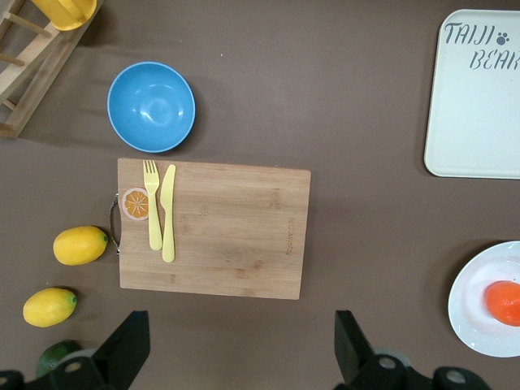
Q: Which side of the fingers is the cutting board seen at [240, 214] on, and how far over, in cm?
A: left 2.8
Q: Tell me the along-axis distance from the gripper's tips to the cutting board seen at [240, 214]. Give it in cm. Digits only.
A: 38.5
